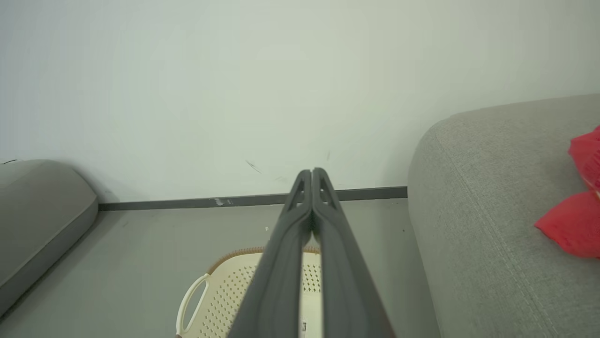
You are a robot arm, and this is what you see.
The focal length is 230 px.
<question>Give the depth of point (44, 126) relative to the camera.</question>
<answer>82.4 cm</answer>
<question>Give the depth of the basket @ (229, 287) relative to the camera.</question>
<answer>52.3 cm</answer>
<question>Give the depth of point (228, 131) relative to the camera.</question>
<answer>68.3 cm</answer>
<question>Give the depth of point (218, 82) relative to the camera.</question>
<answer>59.4 cm</answer>
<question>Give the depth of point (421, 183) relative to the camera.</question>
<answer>40.5 cm</answer>
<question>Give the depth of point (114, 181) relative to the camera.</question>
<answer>94.4 cm</answer>
